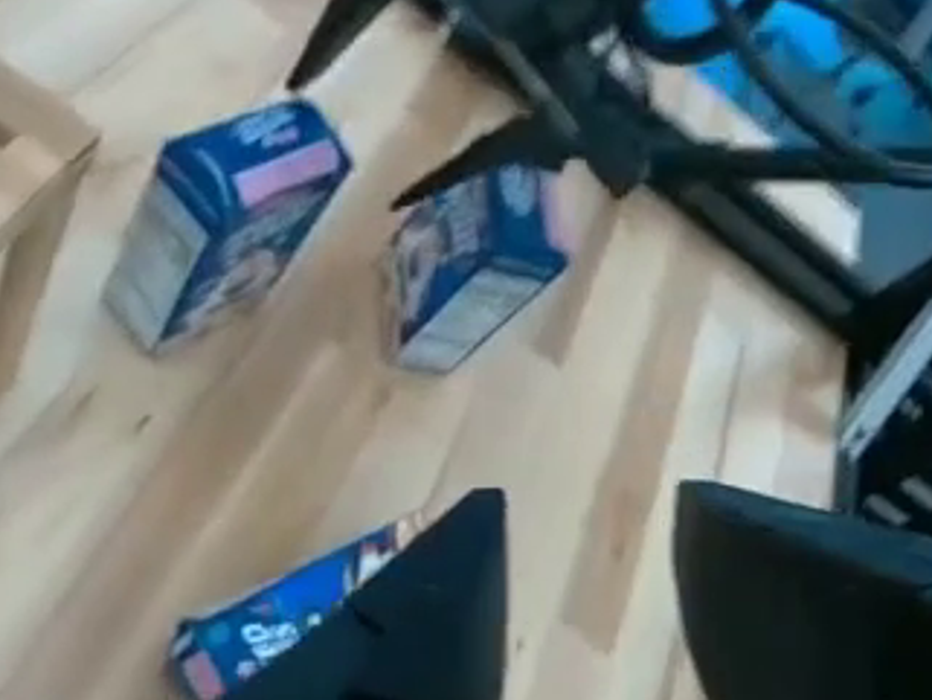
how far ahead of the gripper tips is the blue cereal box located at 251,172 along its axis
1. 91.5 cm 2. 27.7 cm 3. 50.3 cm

2. 27.7 cm

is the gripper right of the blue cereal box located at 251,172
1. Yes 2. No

1. Yes

